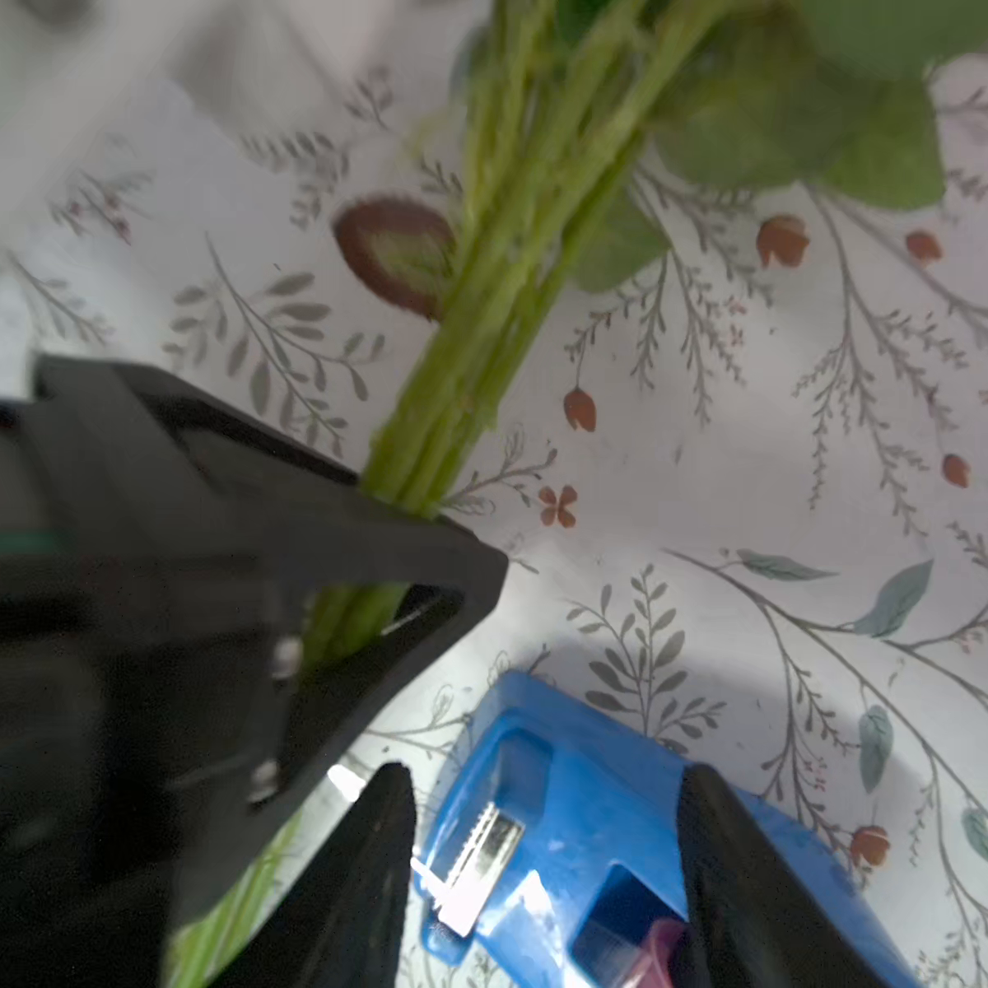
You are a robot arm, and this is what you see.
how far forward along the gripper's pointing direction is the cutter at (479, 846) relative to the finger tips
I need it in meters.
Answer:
0.014 m
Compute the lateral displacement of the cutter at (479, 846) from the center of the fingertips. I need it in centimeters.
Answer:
1.6 cm to the left
